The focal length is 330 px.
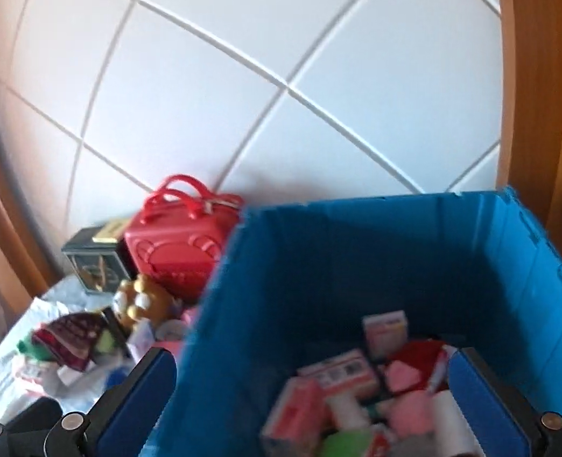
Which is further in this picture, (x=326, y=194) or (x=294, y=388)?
(x=326, y=194)

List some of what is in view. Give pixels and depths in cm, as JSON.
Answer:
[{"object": "bin", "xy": [373, 235], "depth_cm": 49.3}]

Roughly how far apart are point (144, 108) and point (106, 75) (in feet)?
0.47

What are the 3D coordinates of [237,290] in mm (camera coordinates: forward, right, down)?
(403, -54, 75)

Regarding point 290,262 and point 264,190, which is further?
point 264,190

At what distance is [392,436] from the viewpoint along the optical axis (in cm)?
34.9

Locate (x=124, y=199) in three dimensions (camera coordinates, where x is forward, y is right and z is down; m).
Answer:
(0.859, -0.444, -0.087)

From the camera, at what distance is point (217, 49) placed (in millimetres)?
609

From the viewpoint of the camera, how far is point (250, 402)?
0.36 m

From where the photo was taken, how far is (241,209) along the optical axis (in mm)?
727

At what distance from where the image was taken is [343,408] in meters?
0.44

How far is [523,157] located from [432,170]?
210 millimetres

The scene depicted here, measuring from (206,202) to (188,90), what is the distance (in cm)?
25.4

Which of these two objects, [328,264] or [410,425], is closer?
[410,425]

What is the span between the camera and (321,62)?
1.940 feet

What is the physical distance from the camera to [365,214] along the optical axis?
0.48m

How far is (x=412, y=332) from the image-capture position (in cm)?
57.7

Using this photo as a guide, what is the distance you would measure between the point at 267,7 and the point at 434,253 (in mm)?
551
